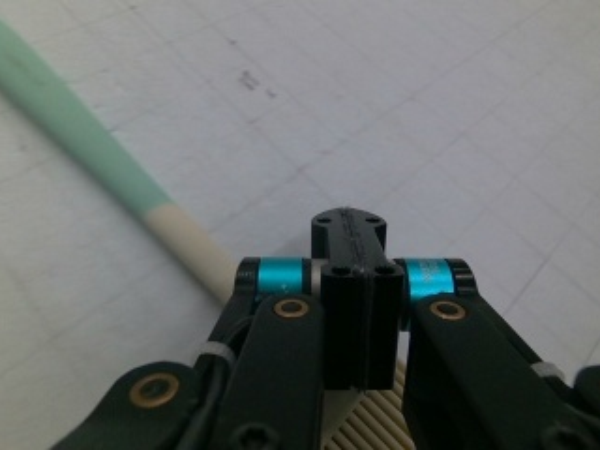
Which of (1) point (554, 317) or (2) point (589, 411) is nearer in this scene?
(2) point (589, 411)

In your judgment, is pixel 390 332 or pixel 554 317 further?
pixel 554 317

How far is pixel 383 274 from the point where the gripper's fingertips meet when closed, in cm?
3.9

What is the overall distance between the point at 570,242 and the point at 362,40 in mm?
109

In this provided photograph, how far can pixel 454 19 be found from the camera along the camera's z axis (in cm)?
18.4

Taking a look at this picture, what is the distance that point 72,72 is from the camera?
13.6 cm

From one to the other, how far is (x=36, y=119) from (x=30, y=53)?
3.0 cm

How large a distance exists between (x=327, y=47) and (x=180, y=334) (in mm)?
121

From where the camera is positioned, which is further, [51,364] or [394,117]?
[394,117]

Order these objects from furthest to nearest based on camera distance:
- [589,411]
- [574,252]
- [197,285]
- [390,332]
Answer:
[574,252], [197,285], [390,332], [589,411]

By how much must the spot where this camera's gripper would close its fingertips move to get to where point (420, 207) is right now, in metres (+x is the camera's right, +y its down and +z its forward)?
(0.027, -0.013, 0.016)

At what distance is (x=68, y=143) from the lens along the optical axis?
0.400 feet

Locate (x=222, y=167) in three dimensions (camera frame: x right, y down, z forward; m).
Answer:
(-0.024, -0.018, 0.126)

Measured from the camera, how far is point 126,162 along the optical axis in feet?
0.401

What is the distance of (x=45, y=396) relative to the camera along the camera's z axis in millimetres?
90

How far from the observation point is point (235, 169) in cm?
12.6

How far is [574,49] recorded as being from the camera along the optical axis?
0.187 m

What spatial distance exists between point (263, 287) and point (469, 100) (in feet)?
0.406

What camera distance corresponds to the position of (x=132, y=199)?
0.381 feet

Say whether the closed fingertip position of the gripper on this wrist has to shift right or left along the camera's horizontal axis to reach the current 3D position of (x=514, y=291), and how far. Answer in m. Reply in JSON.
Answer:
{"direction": "right", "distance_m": 0.053}

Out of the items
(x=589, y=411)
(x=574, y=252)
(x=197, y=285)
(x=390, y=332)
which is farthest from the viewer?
(x=574, y=252)

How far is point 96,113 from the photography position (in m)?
0.129

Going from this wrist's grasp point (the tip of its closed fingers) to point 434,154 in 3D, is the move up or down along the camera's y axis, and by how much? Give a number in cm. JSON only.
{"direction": "up", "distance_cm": 3.2}

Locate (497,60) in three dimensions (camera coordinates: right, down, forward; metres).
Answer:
(0.085, -0.071, 0.173)

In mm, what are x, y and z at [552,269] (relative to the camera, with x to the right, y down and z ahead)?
(79, 14, 125)

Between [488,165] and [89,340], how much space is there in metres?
0.134

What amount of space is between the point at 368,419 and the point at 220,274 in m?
0.051
